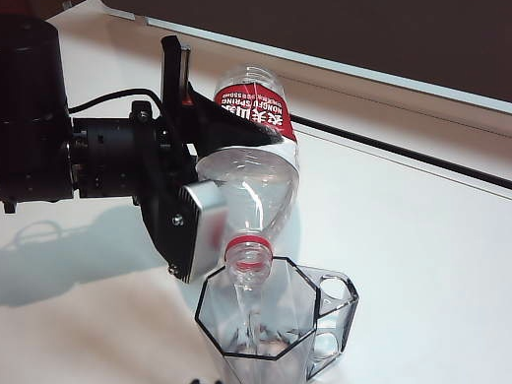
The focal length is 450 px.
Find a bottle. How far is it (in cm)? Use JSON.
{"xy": [257, 177], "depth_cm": 28.2}
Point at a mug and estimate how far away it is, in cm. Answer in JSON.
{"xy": [307, 306], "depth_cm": 31.2}
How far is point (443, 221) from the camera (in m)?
0.465
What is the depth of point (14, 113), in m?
0.260
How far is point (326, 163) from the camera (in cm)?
54.1
